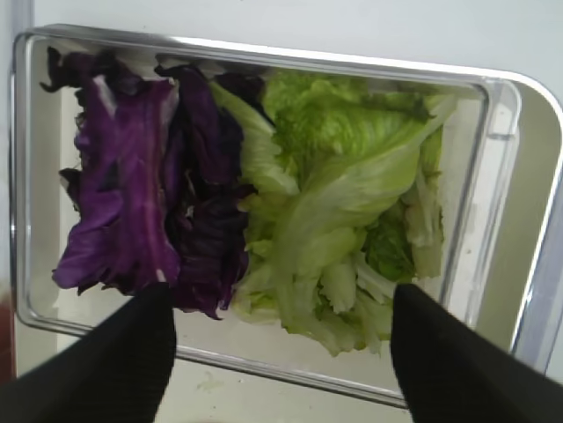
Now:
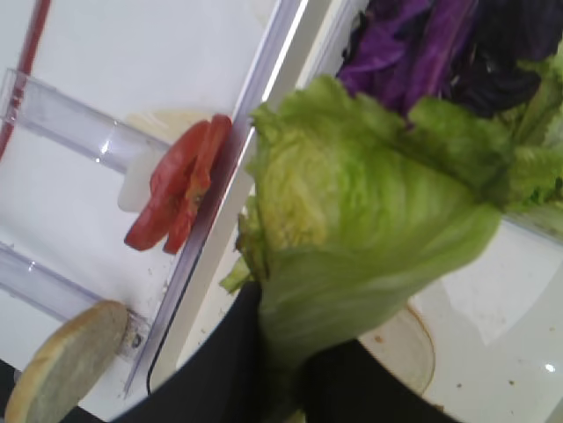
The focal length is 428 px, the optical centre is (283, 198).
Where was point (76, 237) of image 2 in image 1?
out of view
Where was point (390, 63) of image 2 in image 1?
[113, 216]
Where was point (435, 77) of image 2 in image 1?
[151, 226]
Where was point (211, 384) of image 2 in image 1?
on the gripper
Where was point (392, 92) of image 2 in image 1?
[125, 244]
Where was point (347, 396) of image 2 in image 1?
on the gripper
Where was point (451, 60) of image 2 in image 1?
[164, 202]
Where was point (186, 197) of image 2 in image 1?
out of view
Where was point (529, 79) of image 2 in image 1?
[242, 204]
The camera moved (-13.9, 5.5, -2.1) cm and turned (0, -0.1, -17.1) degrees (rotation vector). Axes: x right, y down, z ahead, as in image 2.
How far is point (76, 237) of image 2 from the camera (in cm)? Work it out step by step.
Same point in image 1: out of view, so can't triangulate
Estimated depth ≈ 32.4 cm
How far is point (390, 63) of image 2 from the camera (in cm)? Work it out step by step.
Same point in image 1: (113, 216)
Lens distortion: small
Without the rotation = (113, 216) rotated by (0, 0.1, 17.1) degrees = (116, 165)
Disparity in x = 116 − 390 = -274 px
Pixels from centre = 116 − 283 = -167 px
Depth = (focal length × move right − pixels from centre × move ahead) ÷ disparity = (428 × (-13.9) − (-167) × (-2.1)) ÷ (-274) = (-5949.2 − 350.7) ÷ (-274) = -6299.9 ÷ (-274) = 23.0 cm
